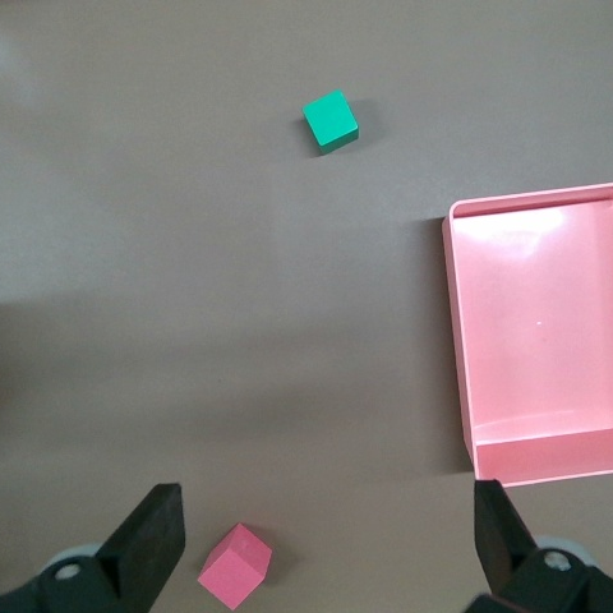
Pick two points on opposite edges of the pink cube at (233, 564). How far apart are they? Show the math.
True span ~ 7.2 cm
Endpoints: (214, 548), (258, 585)
Span in the image = sqrt((258 - 214)**2 + (585 - 548)**2) = 57 px
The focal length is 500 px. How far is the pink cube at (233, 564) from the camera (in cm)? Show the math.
Depth = focal length * true span / span in the image = 500 * 7.2 / 57 = 63.2 cm
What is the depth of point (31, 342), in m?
0.63
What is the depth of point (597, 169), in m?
0.61
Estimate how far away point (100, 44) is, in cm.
59.1
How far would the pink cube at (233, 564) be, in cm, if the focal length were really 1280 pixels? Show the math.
Depth = focal length * true span / span in the image = 1280 * 7.2 / 57 = 161.7 cm
